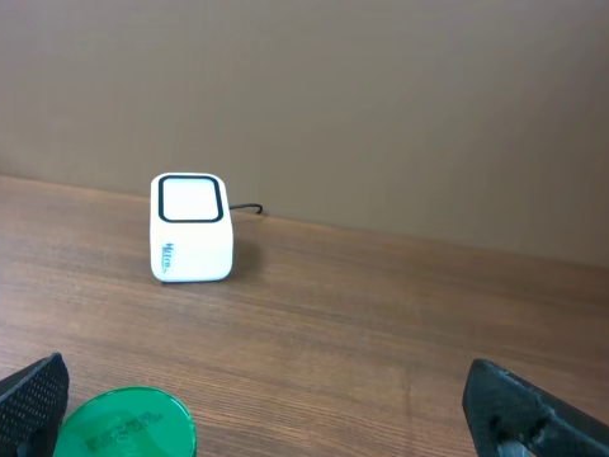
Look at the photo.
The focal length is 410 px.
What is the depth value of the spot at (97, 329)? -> That's 36.1 centimetres.
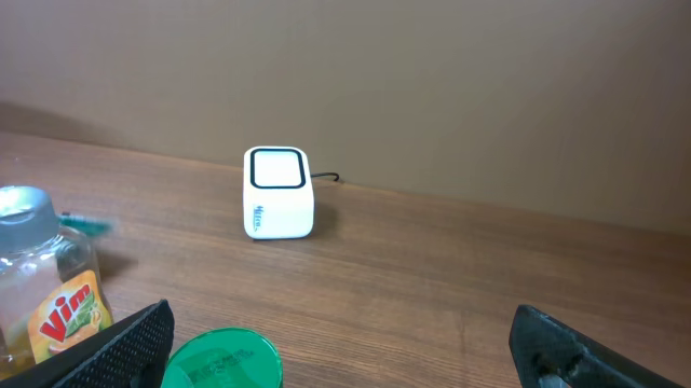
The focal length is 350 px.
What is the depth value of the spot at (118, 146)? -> That's 70.3 centimetres.
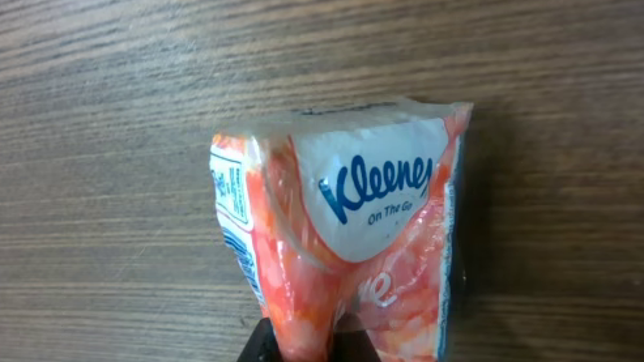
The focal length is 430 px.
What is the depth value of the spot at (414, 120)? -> That's 8.5 centimetres.
